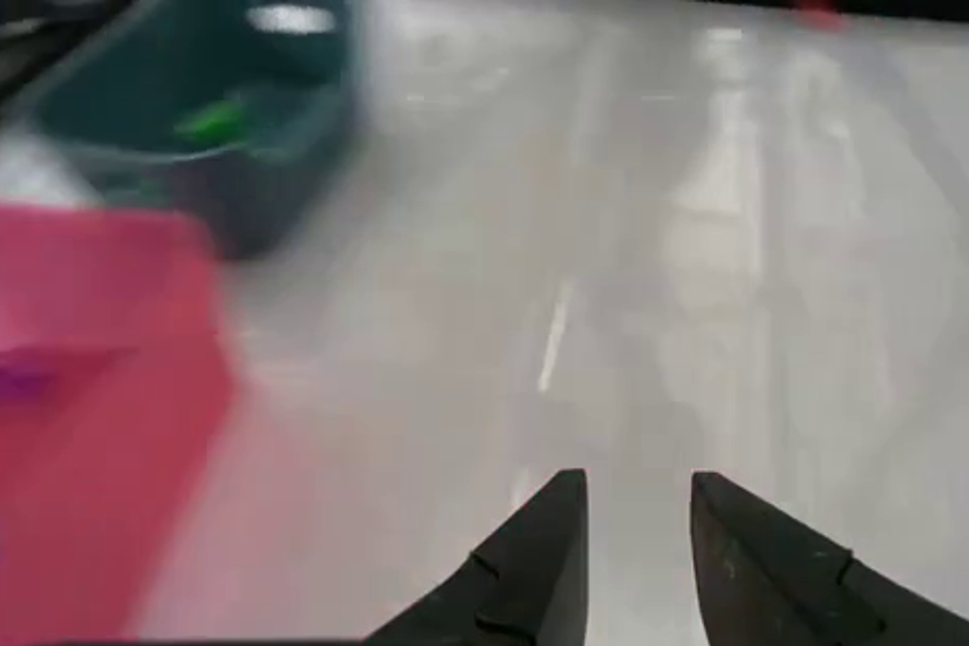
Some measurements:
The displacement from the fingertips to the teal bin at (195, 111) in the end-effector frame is 215 mm to the left, 69 mm up and 285 mm forward.
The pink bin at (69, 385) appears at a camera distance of 257 mm.
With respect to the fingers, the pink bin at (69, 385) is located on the left.
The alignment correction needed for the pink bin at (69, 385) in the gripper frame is 207 mm to the left and 34 mm down.
